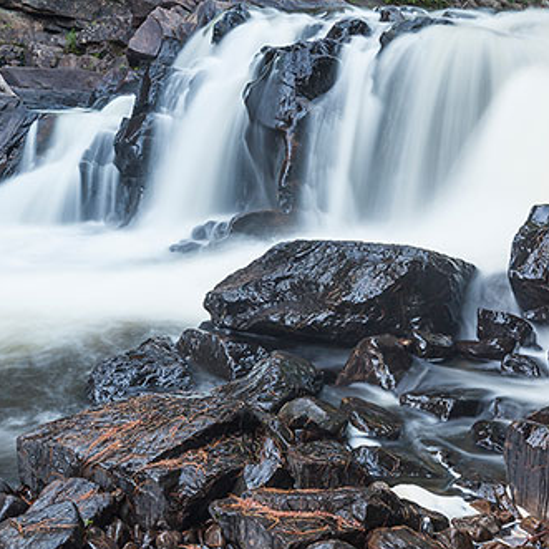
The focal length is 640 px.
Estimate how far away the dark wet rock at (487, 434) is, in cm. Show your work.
Endpoints: (471, 428), (508, 428)
True size ≈ 24.6 cm
Size in pixels = 508 - 471 = 37 px
Depth = focal length × true size / size in pixels = 640 × 24.6 / 37 = 425.5 cm
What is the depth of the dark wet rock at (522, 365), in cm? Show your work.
Endpoints: (500, 367), (545, 374)
True size ≈ 37.1 cm
Size in pixels = √((545 - 500)² + (374 - 367)²) = 46 px
Depth = focal length × true size / size in pixels = 640 × 37.1 / 46 = 516.2 cm
